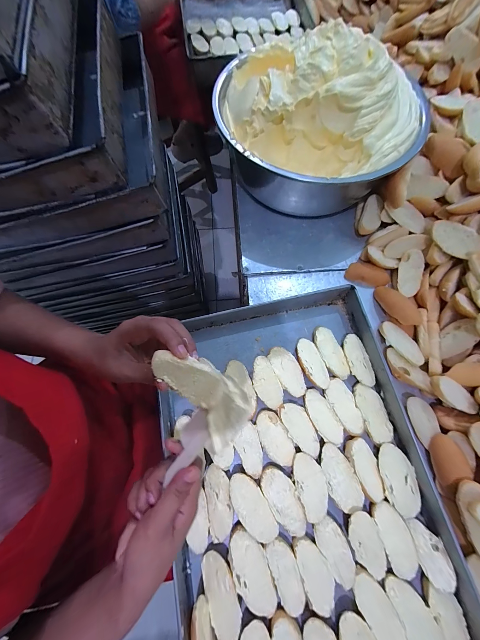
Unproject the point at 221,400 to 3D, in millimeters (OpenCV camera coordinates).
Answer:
(-18, 78, 234)

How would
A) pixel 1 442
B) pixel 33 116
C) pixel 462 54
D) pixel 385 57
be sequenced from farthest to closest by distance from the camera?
pixel 462 54, pixel 385 57, pixel 33 116, pixel 1 442

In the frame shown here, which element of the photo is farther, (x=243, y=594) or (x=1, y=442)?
(x=243, y=594)

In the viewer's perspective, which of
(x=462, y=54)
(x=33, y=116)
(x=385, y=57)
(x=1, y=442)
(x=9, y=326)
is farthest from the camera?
(x=462, y=54)

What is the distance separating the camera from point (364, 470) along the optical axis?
0.360 meters

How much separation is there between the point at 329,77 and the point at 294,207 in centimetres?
18.8

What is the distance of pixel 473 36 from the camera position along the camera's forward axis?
1.621 ft

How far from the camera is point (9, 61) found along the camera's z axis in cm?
20.9

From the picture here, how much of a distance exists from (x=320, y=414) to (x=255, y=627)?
273mm

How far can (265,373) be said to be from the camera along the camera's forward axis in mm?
402

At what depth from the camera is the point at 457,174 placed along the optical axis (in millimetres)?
426

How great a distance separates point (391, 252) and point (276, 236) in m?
0.225

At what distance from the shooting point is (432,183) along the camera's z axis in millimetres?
434

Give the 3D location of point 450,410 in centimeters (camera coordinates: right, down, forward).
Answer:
(33.8, 14.5, 38.8)

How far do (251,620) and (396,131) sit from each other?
0.742 meters

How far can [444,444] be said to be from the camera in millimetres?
376

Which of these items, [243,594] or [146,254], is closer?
[243,594]

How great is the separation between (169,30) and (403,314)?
994 mm

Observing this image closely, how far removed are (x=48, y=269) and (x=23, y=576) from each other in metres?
0.445

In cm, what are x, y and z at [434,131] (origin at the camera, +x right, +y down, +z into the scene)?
(35.7, -34.6, 44.3)

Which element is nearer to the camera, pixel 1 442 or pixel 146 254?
pixel 1 442

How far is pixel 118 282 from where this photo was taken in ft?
1.785

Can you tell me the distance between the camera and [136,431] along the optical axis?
379 mm
